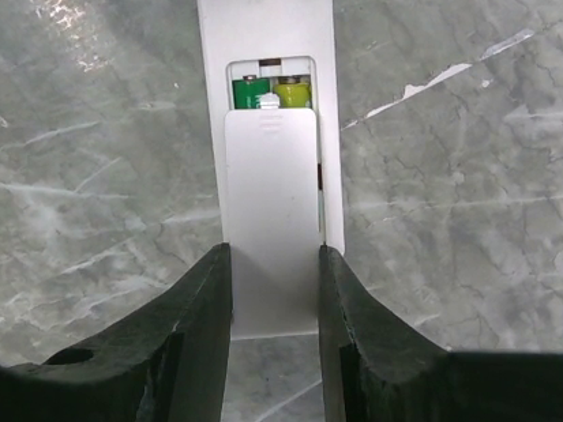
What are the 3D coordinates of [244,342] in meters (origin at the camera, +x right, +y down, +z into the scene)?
(-0.013, 0.046, 0.189)

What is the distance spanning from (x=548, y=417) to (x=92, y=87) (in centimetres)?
15.5

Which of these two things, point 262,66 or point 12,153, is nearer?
point 262,66

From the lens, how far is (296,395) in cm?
19.7

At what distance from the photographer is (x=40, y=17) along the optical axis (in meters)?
0.152

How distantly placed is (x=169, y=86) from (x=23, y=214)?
0.202 feet

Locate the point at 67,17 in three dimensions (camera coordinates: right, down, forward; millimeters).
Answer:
(-62, -56, 153)

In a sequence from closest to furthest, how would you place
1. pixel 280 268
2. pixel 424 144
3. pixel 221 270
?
pixel 221 270
pixel 280 268
pixel 424 144

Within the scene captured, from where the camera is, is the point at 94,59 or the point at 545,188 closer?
the point at 94,59

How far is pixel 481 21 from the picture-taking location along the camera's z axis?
0.533ft

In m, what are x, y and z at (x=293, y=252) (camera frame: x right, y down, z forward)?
(0.003, 0.011, 0.144)

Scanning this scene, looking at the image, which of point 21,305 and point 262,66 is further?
point 21,305

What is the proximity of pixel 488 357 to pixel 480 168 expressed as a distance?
155 millimetres

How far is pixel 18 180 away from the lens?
0.166 m

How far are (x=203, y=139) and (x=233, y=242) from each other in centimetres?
4.1

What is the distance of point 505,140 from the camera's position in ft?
0.573

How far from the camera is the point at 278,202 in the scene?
0.141 metres

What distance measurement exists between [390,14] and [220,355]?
111 mm

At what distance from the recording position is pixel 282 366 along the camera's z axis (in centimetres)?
19.3

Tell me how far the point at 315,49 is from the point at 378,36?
0.034 metres

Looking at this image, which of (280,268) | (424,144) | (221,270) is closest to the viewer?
(221,270)

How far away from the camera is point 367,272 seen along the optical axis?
0.185m

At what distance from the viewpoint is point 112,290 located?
17.9 cm
